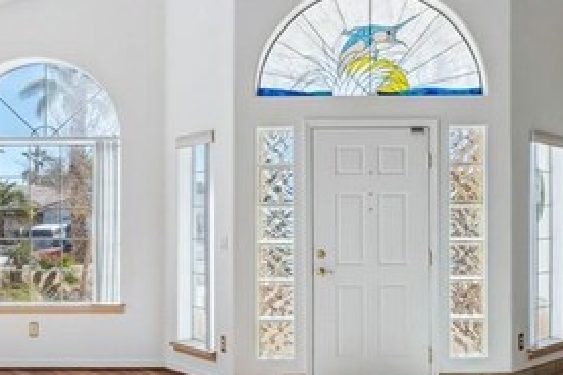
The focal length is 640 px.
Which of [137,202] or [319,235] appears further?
[137,202]

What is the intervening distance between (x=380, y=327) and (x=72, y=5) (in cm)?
375

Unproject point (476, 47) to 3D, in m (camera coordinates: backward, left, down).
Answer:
(-4.63, -1.46, -1.03)

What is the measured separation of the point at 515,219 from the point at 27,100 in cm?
426

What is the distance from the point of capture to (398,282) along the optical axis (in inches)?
179

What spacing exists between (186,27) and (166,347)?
2.65 metres

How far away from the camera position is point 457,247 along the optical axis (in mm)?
4564

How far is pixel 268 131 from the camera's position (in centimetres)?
478

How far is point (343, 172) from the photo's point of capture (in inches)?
183

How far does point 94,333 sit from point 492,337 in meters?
3.29

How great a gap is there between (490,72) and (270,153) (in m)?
1.74

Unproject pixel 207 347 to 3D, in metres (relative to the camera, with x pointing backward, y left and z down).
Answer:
(-5.00, 0.55, 1.25)

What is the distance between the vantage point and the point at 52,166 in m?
5.84

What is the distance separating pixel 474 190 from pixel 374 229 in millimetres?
803

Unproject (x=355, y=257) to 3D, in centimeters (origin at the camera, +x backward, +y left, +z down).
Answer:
(-459, -56, 52)

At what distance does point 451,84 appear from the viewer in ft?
15.3

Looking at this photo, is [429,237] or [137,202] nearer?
[429,237]

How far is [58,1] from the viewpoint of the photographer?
5805 mm

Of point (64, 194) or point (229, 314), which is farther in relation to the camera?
point (64, 194)

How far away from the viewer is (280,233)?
4715 mm

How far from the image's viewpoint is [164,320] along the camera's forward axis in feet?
18.1
